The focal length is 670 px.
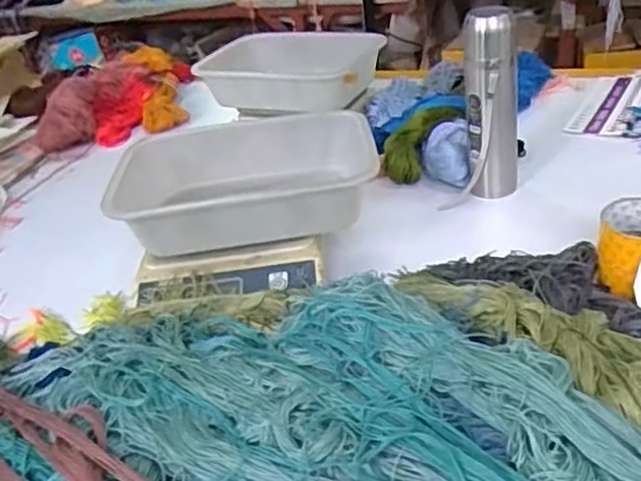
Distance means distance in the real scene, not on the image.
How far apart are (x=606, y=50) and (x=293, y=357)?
6.585 ft

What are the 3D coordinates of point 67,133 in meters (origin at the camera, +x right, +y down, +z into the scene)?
(-0.430, -0.182, 1.161)

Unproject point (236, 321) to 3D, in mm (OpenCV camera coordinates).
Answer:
(-73, 71, 587)

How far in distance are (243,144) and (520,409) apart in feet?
1.58

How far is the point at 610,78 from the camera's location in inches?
44.32

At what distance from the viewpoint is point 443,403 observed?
0.46m

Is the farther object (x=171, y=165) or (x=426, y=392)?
(x=171, y=165)

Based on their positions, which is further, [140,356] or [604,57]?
[604,57]

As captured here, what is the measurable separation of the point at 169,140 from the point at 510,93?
1.327 ft

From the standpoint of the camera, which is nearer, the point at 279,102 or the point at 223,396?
the point at 223,396

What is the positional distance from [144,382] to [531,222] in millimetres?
517

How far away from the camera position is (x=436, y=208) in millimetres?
853

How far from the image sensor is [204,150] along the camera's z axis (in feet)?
2.58

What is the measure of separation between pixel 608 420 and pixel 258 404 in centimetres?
23.3

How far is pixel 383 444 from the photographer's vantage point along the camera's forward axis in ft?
1.42

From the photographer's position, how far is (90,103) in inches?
47.28

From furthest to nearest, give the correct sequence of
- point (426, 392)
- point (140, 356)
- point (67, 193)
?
point (67, 193) → point (140, 356) → point (426, 392)

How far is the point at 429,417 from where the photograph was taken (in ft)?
1.47

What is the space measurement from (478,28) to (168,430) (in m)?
0.56

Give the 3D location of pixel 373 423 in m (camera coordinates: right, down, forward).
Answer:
(0.035, 0.122, 0.445)

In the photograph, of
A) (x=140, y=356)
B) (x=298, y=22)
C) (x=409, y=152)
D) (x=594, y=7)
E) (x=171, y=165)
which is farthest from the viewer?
(x=298, y=22)

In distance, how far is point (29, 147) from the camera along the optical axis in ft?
3.89

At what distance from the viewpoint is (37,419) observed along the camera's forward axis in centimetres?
49.3
